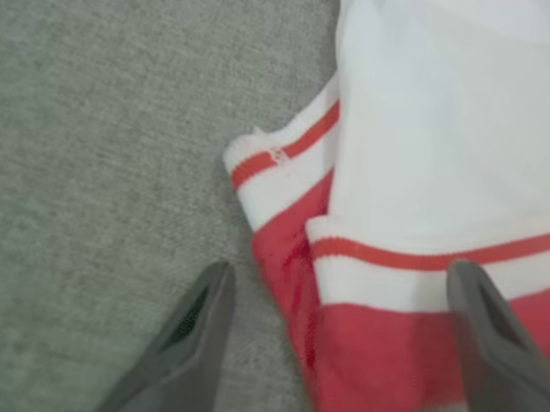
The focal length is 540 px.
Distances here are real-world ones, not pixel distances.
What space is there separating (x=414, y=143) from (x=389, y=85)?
1.9cm

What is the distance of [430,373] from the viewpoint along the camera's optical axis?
0.101 meters

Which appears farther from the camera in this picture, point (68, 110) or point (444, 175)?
point (444, 175)

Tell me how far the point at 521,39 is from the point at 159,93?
11.8 cm

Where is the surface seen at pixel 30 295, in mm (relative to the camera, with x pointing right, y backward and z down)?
(-40, -89, 15)

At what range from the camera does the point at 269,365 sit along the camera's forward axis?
0.313 feet

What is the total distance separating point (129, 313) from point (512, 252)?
8.6 centimetres

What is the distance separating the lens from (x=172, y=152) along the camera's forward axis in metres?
0.113

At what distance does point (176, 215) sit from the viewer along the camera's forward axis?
0.105 m

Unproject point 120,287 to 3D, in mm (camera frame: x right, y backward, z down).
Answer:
(-27, -94, 14)

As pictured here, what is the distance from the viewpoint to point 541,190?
0.136 metres

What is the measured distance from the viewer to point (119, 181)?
0.346 feet

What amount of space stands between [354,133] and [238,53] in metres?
0.035

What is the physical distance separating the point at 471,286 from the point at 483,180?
0.049 metres

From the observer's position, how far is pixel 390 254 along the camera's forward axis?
0.112m

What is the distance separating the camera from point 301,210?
114 millimetres

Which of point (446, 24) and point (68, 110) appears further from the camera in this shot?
point (446, 24)

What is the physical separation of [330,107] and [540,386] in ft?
0.288

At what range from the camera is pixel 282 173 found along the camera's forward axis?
0.118m

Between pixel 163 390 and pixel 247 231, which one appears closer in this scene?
pixel 163 390

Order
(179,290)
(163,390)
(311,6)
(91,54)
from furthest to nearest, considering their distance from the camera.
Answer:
(311,6) > (91,54) > (179,290) > (163,390)

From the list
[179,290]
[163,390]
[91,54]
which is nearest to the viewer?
[163,390]

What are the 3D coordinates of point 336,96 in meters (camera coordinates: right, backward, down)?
(0.016, -0.140, -0.028)
